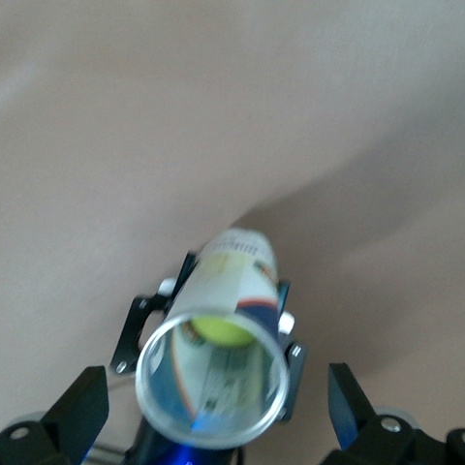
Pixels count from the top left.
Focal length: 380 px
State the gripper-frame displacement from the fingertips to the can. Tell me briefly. That's 0.6 cm to the left, 2.3 cm down and 4.4 cm forward.
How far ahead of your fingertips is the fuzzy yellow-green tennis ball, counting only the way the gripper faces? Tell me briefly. Roughly 5.3 cm ahead of the tips.
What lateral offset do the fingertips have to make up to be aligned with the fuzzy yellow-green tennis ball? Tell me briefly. Roughly 0.4 cm to the left for the fuzzy yellow-green tennis ball.
